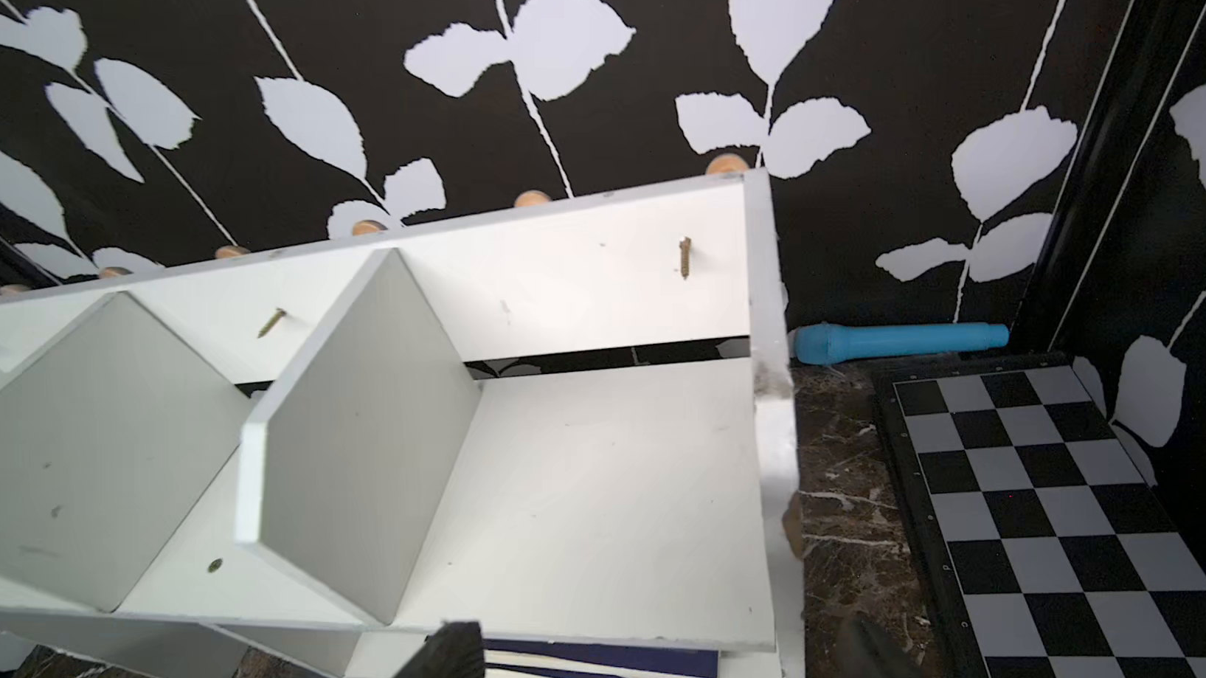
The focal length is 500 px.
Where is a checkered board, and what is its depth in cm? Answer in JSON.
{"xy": [1109, 665], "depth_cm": 33.0}
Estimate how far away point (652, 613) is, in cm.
21.4
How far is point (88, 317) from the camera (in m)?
0.273
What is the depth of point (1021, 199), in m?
0.464
